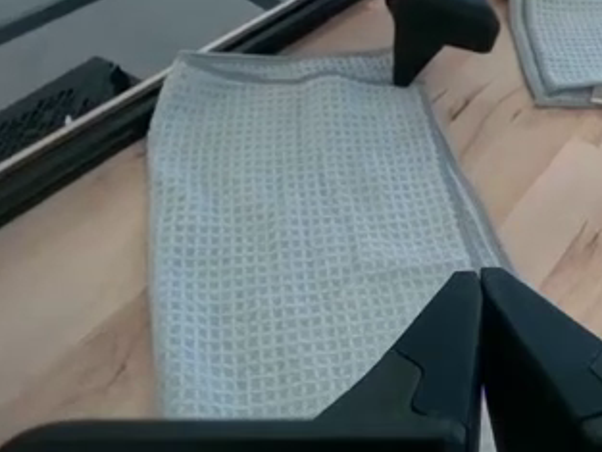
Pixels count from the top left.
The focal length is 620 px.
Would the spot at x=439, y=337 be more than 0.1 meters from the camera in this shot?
Nope
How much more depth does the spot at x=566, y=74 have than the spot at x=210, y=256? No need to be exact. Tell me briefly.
By about 0.09 meters.
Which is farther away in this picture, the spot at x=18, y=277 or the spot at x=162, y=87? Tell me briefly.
Farther: the spot at x=162, y=87
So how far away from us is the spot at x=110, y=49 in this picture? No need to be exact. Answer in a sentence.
The depth is 1.87 meters.
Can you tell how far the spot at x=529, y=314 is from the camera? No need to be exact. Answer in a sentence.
The depth is 0.08 meters.
